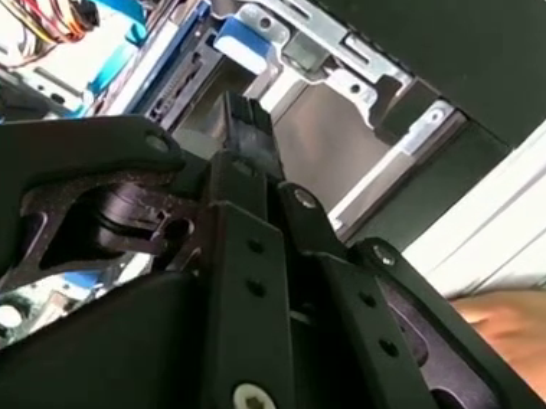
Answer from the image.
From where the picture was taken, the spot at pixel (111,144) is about 10.5 centimetres away.
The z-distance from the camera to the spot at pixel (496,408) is 9.9 centimetres.
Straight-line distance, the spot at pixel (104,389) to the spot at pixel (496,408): 6.6 centimetres.
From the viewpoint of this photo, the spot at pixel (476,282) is 45.3 centimetres away.
